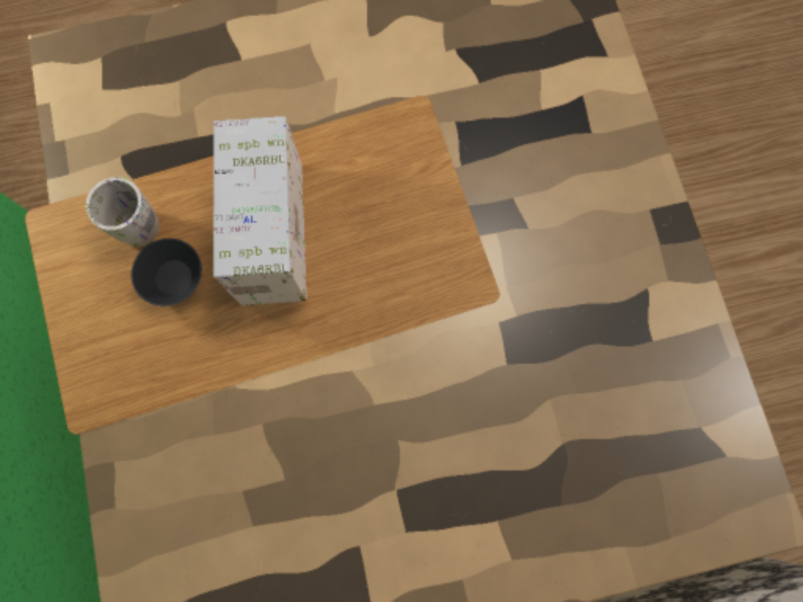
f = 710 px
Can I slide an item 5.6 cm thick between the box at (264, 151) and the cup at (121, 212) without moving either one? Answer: Yep.
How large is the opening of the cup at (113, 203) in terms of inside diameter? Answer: About 5.4 cm.
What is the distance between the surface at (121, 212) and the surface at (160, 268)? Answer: About 8.3 cm.
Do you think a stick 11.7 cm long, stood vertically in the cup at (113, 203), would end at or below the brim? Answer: Nope.
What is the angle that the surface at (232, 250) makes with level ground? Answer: About 0°.
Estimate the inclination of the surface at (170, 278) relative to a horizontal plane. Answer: About 0°.
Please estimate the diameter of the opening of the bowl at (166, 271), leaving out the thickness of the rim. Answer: About 7.7 cm.
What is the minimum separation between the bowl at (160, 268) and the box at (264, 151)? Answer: About 3.8 cm.
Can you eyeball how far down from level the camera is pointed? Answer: About 76°.
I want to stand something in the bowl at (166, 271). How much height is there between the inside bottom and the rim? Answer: About 2.4 cm.
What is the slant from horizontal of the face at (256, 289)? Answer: About 90°.
